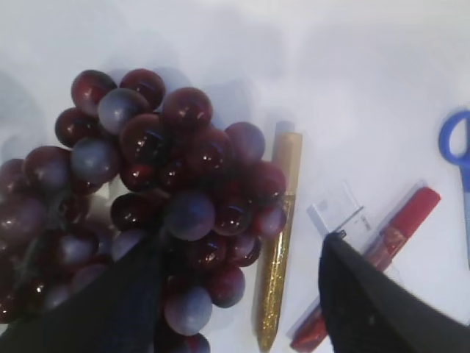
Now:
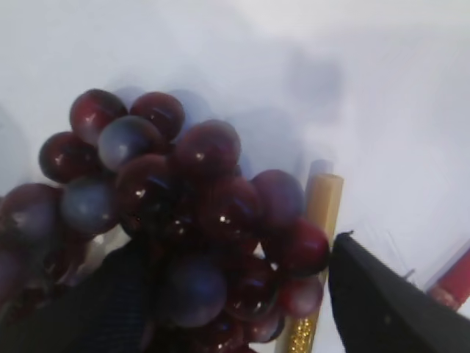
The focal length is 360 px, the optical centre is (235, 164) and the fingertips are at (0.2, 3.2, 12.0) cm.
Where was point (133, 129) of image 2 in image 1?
[124, 97]
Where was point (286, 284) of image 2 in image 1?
[257, 210]
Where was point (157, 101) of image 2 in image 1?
[141, 76]
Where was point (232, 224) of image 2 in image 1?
[212, 160]
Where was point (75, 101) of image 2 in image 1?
[74, 81]
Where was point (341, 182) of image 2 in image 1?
[300, 137]
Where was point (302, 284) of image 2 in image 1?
[268, 210]
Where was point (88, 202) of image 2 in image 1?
[92, 157]
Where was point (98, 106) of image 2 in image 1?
[93, 83]
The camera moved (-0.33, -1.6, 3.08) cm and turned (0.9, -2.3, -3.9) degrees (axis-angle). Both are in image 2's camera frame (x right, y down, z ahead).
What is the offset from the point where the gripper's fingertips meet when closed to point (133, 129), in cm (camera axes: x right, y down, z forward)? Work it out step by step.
Match in image 1: (124, 97)
Lens distortion: small
With the camera's turn undone = (124, 97) rotated by (-0.9, 2.3, 3.9) degrees = (144, 97)
Shift in y = 97 − 129 = -32 px
Pixels from centre = 97 − 164 = -67 px
Depth = (focal length × move down − pixels from centre × move ahead) ÷ shift = (360 × (-1.6) − (-67) × 3.08) ÷ (-32) = (-576 − (-206.36)) ÷ (-32) = -369.64 ÷ (-32) = 11.6 cm
Right of the camera = (x − centre x) × depth ÷ focal length = (133 − 235) × 11.6 ÷ 360 = -3.3 cm
Down from the camera = (y − centre y) × depth ÷ focal length = (129 − 164) × 11.6 ÷ 360 = -1.1 cm
From the fingertips = (right, down, depth) − fingertips = (-3.3, -1.1, 11.6) − (0.2, 3.2, 12.0) = (-3.5, -4.3, -0.4) cm
Between the fingers? no
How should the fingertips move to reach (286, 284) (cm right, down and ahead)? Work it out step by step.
Match in image 1: (257, 210)
Lens distortion: small
With the camera's turn undone = (257, 210) rotated by (-0.9, 2.3, 3.9) degrees = (268, 218)
Shift in y = 218 − 284 = -66 px
Pixels from centre = 218 − 164 = 54 px
Depth = (focal length × move down − pixels from centre × move ahead) ÷ shift = (360 × (-1.6) − 54 × 3.08) ÷ (-66) = (-576 − 166.32) ÷ (-66) = -742.32 ÷ (-66) = 11.2 cm
Right of the camera = (x − centre x) × depth ÷ focal length = (286 − 235) × 11.2 ÷ 360 = 1.6 cm
Down from the camera = (y − centre y) × depth ÷ focal length = (284 − 164) × 11.2 ÷ 360 = 3.7 cm
From the fingertips = (right, down, depth) − fingertips = (1.6, 3.7, 11.2) − (0.2, 3.2, 12.0) = (1.4, 0.5, -0.8) cm
Between the fingers? yes
